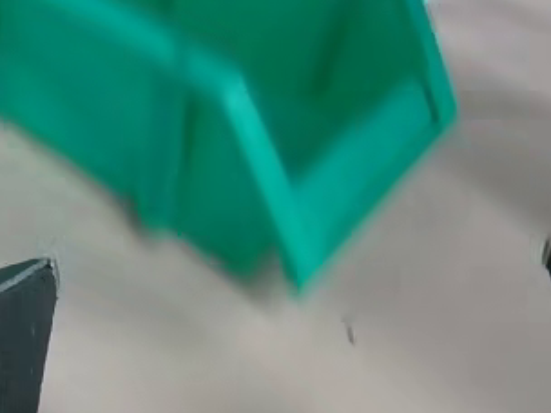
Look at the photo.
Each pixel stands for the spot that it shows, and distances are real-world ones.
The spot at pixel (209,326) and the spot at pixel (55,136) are 4 in apart.
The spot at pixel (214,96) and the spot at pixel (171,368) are 3 in apart.
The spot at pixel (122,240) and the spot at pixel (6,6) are 3 in apart.
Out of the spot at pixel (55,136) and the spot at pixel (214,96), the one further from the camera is the spot at pixel (55,136).
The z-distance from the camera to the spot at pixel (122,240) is 9 in.
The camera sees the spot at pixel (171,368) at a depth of 8 in.
